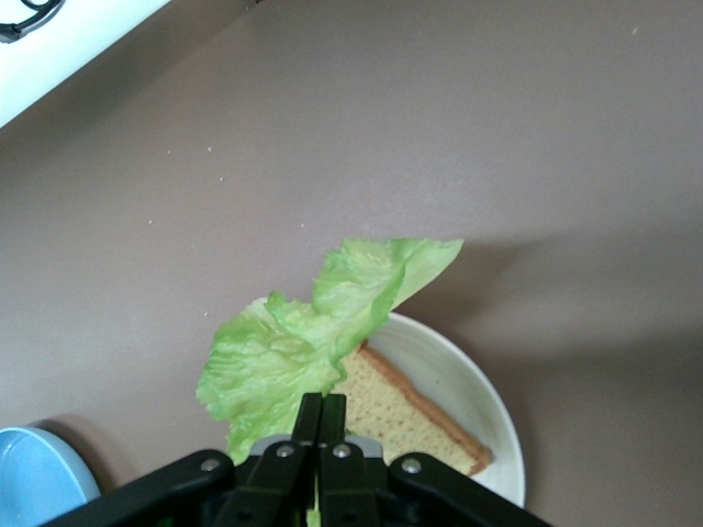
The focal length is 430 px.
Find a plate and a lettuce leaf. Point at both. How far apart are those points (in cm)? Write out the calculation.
Plate: pixel (441, 370), depth ≈ 26.3 cm
Lettuce leaf: pixel (279, 351), depth ≈ 16.9 cm
Difference in the image plane ≈ 8.9 cm
Depth difference = 26.3 - 16.9 = 9.4 cm
Straight-line distance = sqrt(difference in the image plane^2 + depth difference^2) = sqrt(8.9^2 + 9.4^2) = 12.9 cm
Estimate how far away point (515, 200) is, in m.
0.26
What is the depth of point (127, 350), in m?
0.40
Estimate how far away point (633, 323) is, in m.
0.24
